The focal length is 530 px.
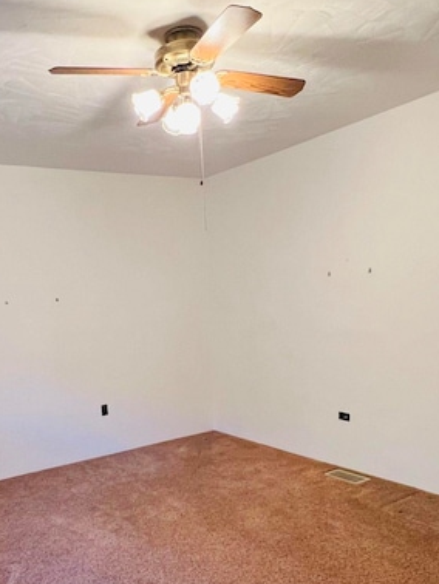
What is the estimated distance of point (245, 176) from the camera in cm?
500

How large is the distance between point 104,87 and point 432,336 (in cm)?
248

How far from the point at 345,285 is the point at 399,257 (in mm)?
476

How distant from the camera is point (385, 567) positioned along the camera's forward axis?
2629mm

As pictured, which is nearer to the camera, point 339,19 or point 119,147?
point 339,19

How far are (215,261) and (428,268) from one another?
2.20 metres

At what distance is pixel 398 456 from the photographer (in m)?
3.77

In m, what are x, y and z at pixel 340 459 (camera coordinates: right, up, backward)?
(0.96, -1.38, -4.16)

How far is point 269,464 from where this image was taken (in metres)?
4.30

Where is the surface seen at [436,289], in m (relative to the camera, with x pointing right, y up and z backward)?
(1.36, -0.04, -3.59)

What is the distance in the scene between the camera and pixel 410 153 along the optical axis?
375 cm

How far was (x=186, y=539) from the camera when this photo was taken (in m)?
2.97

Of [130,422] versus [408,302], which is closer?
[408,302]

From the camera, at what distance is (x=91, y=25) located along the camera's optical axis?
2.29 metres

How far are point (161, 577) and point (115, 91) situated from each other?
8.46 ft

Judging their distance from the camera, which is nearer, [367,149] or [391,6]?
[391,6]

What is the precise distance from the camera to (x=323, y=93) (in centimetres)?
339

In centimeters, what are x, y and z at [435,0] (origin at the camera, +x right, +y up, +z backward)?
(82, 109, -243)

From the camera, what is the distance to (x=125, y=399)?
4828 mm

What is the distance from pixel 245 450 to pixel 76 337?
1.85m

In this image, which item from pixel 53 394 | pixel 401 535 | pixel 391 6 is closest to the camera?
pixel 391 6

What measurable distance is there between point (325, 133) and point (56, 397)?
2980mm

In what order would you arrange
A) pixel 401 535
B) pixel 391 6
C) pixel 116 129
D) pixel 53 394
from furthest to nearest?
pixel 53 394, pixel 116 129, pixel 401 535, pixel 391 6
